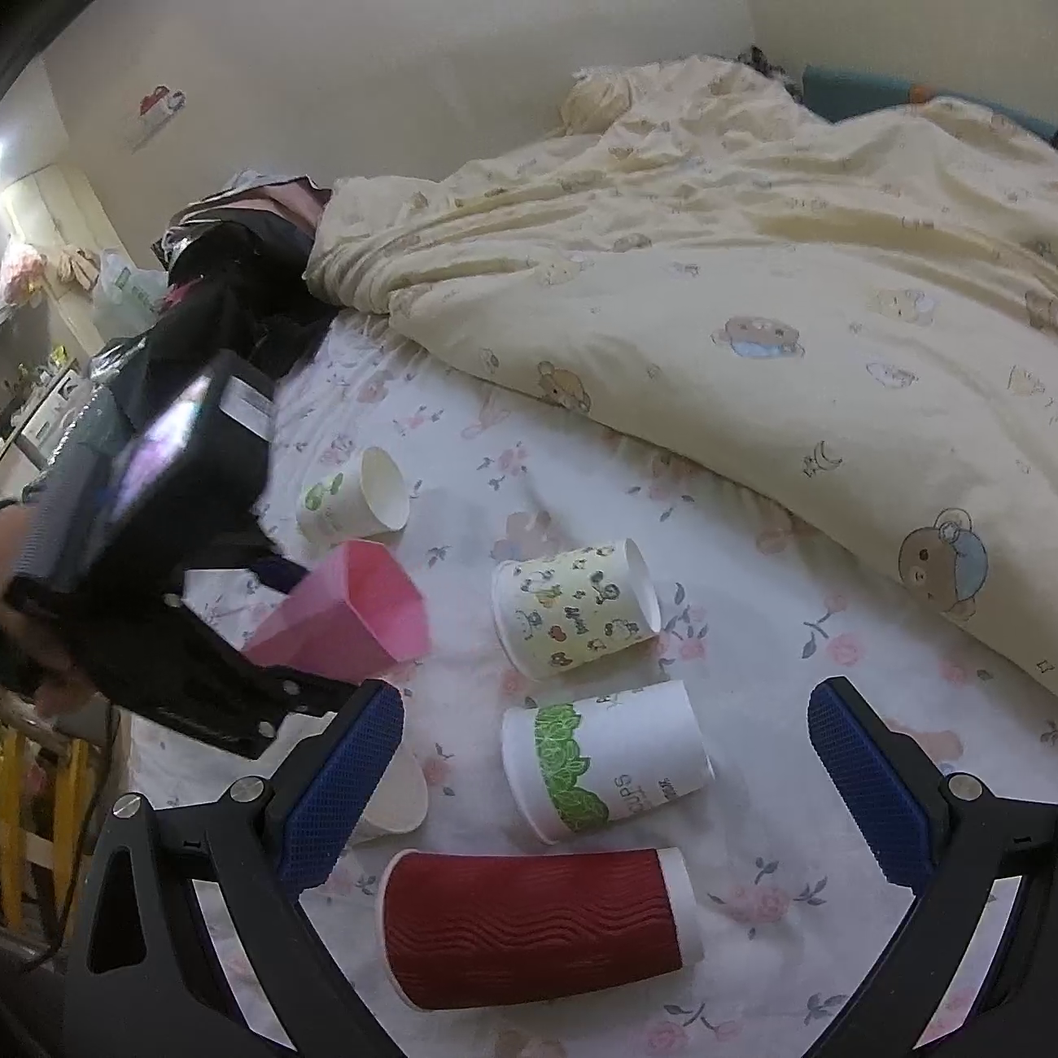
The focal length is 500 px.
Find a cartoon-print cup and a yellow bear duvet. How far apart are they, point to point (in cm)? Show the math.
Cartoon-print cup: at (577, 607), depth ≈ 23.5 cm
Yellow bear duvet: at (870, 286), depth ≈ 31.7 cm
Gap in the image plane ≈ 32.1 cm
Depth gap = 31.7 − 23.5 = 8.2 cm
Distance = √(gap in the image plane² + depth gap²) = √(32.1² + 8.2²) = 33.1 cm
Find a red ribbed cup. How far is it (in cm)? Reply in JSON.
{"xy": [536, 929], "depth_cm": 14.9}
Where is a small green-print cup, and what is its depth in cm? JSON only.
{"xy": [353, 497], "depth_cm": 33.7}
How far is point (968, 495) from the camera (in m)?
0.194
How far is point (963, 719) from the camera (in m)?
0.194
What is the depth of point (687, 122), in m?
0.683
